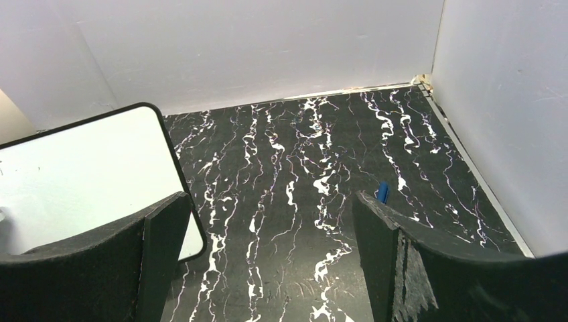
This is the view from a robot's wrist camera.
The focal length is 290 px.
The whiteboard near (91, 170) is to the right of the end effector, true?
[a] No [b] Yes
a
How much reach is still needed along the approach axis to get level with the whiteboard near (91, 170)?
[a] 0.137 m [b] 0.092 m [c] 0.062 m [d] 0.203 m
a
